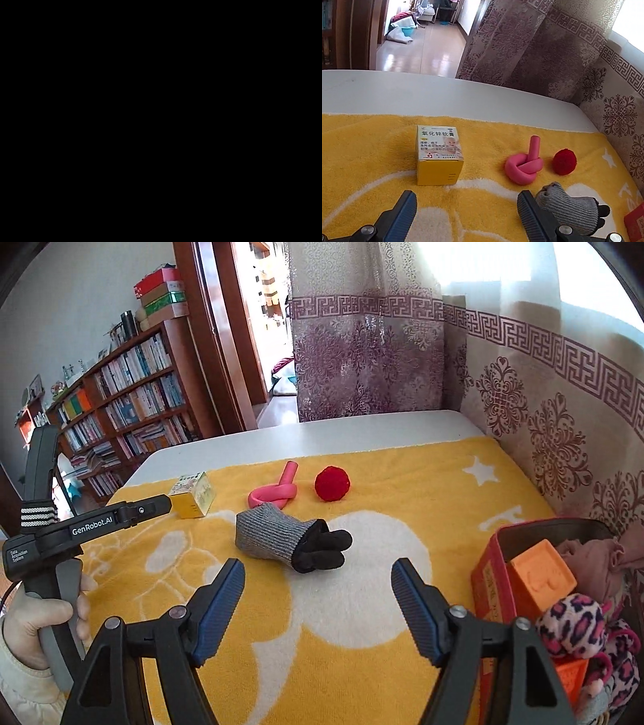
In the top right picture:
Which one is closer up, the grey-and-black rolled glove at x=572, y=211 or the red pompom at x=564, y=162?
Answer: grey-and-black rolled glove
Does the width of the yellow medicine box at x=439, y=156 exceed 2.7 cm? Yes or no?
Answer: yes
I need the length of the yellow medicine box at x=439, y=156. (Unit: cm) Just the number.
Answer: 6.4
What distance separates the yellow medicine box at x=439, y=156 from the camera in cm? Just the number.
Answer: 17.2
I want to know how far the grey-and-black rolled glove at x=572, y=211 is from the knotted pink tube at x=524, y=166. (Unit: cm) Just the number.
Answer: 8.8
